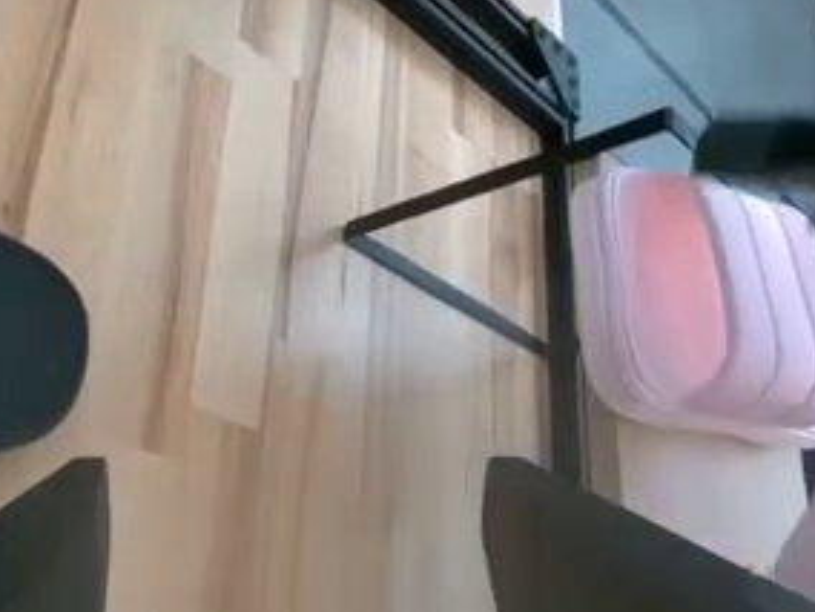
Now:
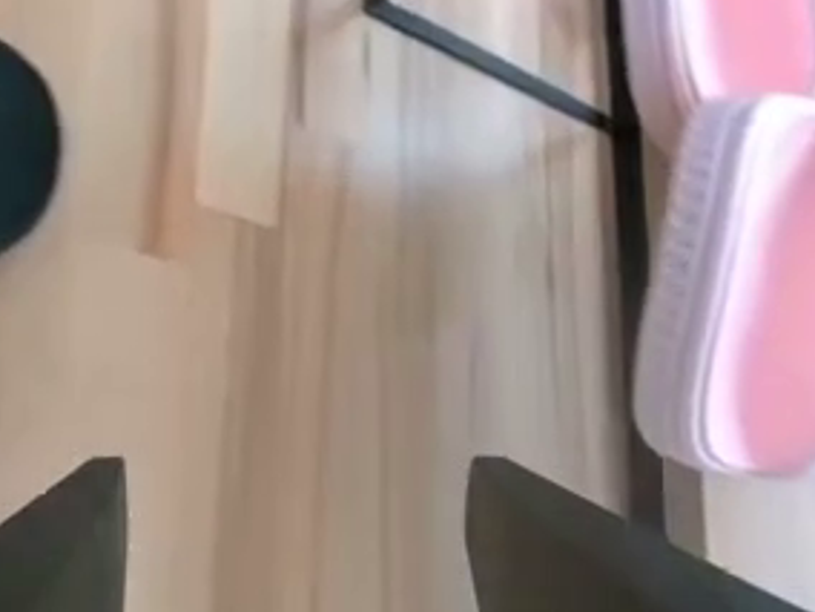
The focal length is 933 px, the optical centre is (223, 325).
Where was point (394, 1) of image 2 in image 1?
[369, 235]
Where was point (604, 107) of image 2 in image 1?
[541, 335]
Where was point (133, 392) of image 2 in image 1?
[125, 577]
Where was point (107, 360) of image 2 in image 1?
hidden
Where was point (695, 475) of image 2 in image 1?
out of view
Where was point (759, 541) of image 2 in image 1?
out of view
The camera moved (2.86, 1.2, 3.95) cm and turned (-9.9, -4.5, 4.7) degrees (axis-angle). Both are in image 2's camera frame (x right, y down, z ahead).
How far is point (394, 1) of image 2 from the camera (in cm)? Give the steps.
Same point in image 1: (369, 235)
Lens distortion: small
With the camera's turn undone = (369, 235) rotated by (9.9, 4.5, -4.7) degrees = (436, 50)
Parallax in y = 50 - 1 = 49 px
Pixels from centre = 50 - 325 = -275 px
Depth = (focal length · move down - pixels from centre · move ahead) / parallax = (933 · 1.2 - (-275) · 3.95) / 49 = (1119.6 - (-1086.25)) / 49 = 2205.85 / 49 = 45.0 cm
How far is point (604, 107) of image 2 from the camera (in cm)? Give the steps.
Same point in image 1: (541, 335)
Lens distortion: small
With the camera's turn undone = (541, 335) rotated by (9.9, 4.5, -4.7) degrees = (624, 140)
Parallax in y = 140 - 107 = 33 px
Pixels from centre = 140 - 325 = -185 px
Depth = (focal length · move down - pixels from centre · move ahead) / parallax = (933 · 1.2 - (-185) · 3.95) / 33 = (1119.6 - (-730.75)) / 33 = 1850.35 / 33 = 56.1 cm
